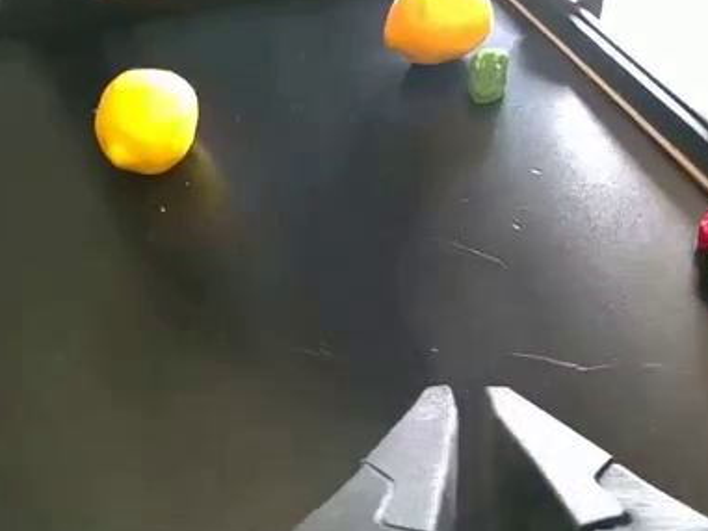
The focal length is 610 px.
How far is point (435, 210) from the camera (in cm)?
34.4
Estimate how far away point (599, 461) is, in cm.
7.5
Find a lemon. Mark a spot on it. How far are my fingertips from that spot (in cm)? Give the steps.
Where the fingertips would meet: at (478, 413), depth ≈ 10.9 cm
Lemon: at (145, 114), depth ≈ 33.1 cm
Forward = object depth - fingertip depth = 33.1 - 10.9 = 22.2 cm
Right of the fingertips ≈ -16.1 cm
Down from the fingertips ≈ -12.7 cm
Straight-line distance = √(forward² + right² + down²) = √(22.2² + (-16.1)² + (-12.7)²) = 30.2 cm
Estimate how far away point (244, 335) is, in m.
0.28
